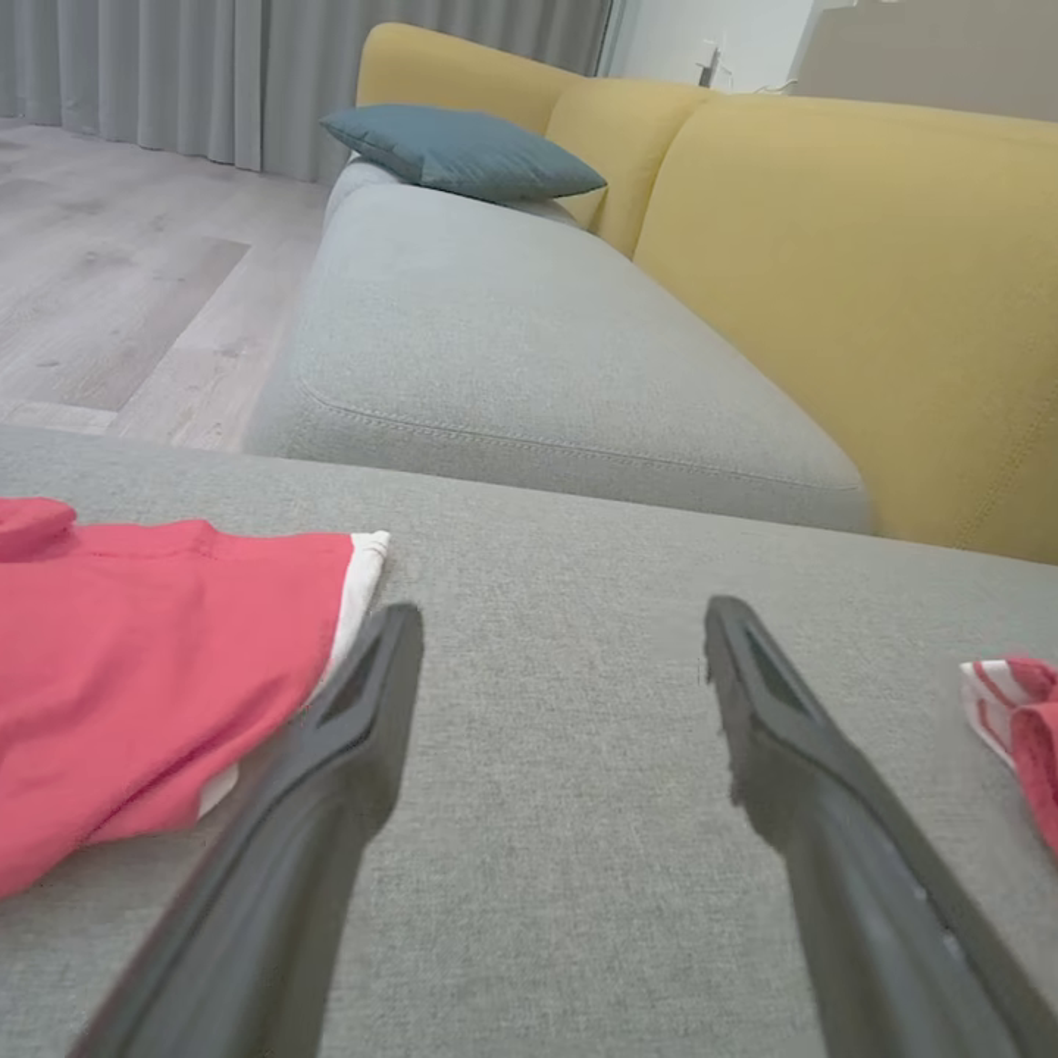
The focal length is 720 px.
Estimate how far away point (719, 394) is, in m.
0.69
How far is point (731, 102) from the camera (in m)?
1.28
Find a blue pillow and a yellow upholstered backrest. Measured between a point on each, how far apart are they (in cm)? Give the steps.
Blue pillow: at (463, 152), depth ≈ 146.6 cm
Yellow upholstered backrest: at (1038, 299), depth ≈ 58.7 cm
Gap in the image plane ≈ 86.3 cm
Depth gap = 146.6 - 58.7 = 87.9 cm
Straight-line distance = √(gap in the image plane² + depth gap²) = √(86.3² + 87.9²) = 123.2 cm
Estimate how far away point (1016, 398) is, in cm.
60.3
